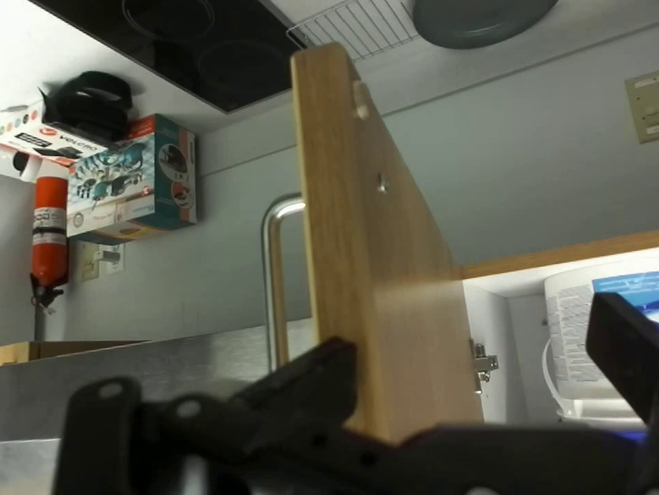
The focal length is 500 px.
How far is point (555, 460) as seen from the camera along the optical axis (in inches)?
3.39

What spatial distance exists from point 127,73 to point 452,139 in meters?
0.653

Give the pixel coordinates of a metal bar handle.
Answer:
[274,275]

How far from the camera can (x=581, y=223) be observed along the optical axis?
845mm

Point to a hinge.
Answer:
[483,365]

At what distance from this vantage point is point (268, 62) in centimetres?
100.1

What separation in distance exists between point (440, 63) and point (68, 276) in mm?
1172

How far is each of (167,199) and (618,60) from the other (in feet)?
3.092

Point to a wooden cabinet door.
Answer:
(401, 289)

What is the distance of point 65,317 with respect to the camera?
1.469 metres

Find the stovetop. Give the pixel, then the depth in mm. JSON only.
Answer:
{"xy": [198, 48], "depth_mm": 942}

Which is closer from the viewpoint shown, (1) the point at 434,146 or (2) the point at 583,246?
(2) the point at 583,246

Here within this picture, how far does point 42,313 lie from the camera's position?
146.3cm

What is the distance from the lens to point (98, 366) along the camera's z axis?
1.514 feet

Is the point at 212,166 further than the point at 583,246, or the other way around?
the point at 212,166

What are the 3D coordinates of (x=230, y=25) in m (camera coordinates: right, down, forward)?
(-0.171, -0.386, 0.884)

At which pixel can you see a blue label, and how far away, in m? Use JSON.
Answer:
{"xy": [642, 290], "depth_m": 0.527}

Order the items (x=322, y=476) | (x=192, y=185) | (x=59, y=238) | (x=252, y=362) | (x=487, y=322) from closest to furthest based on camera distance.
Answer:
(x=322, y=476)
(x=252, y=362)
(x=487, y=322)
(x=192, y=185)
(x=59, y=238)

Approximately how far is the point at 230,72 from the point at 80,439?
1.022 m

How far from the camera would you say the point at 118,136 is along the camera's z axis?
1.132 m

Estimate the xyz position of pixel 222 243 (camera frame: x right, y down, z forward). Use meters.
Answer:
(-0.258, -0.009, 1.236)

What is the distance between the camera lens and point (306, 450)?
0.294 feet
